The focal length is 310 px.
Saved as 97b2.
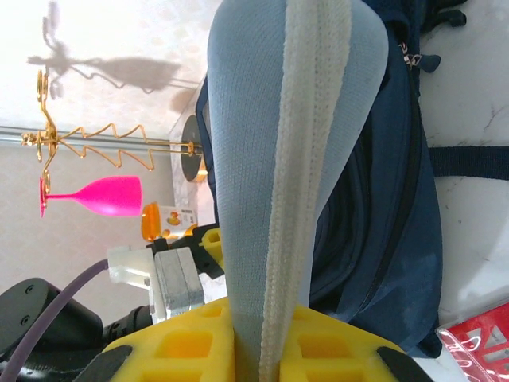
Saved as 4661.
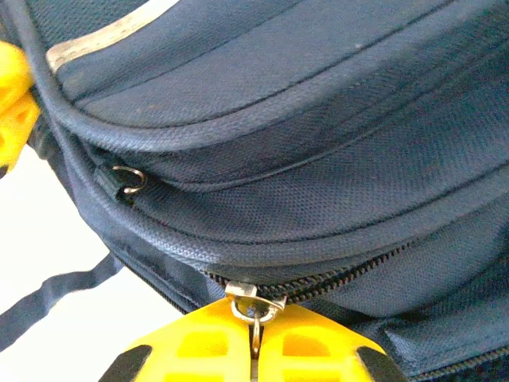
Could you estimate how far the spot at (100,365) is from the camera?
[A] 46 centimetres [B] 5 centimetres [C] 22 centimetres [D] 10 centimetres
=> C
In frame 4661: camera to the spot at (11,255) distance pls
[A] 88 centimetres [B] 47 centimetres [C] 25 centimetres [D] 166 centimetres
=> C
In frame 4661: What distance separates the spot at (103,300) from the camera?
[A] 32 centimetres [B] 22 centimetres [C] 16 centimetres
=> B
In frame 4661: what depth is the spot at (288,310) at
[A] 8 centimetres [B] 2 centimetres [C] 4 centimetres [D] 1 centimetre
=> A
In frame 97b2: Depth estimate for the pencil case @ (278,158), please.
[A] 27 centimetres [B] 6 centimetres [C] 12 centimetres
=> B
